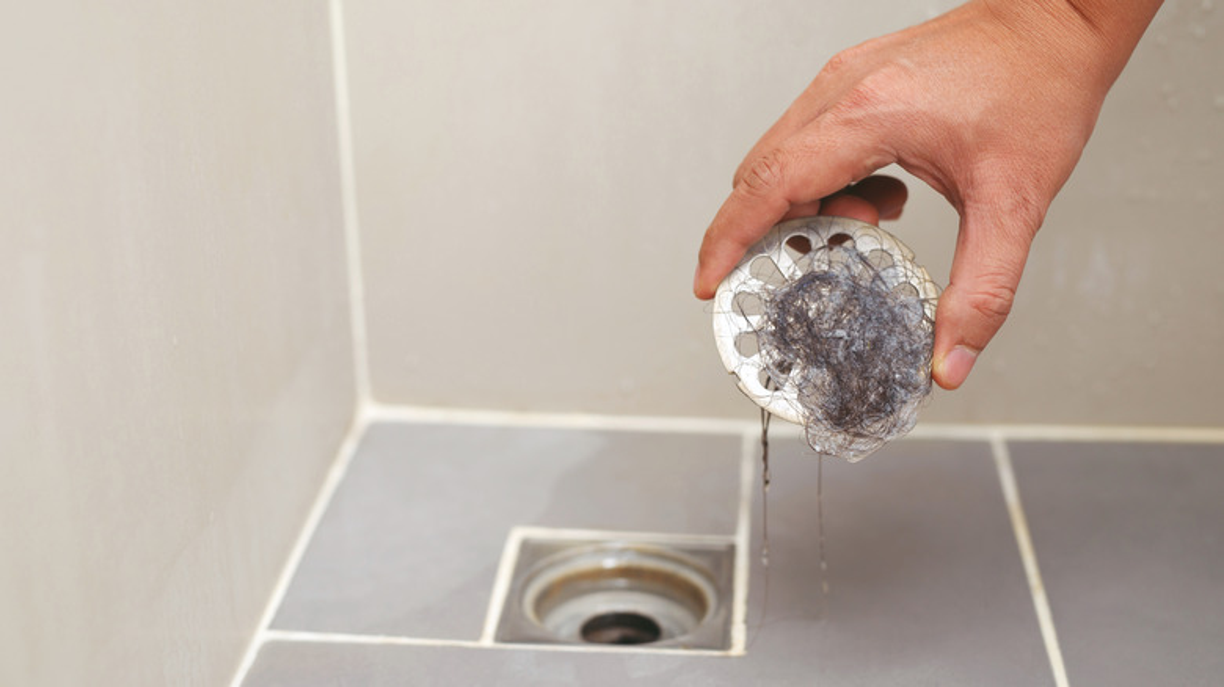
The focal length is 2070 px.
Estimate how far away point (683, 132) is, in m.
0.844
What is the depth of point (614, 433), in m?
0.893
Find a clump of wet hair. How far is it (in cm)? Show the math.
Location: (849, 352)
Endpoints: (827, 247), (871, 452)
Size in pixels = sqrt((871 - 827)^2 + (452 - 247)^2) = 210 px
True size ≈ 6.8 cm
Distance from the camera = focal length * true size / size in pixels = 2070 * 6.8 / 210 = 67.0 cm
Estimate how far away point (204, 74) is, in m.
0.688
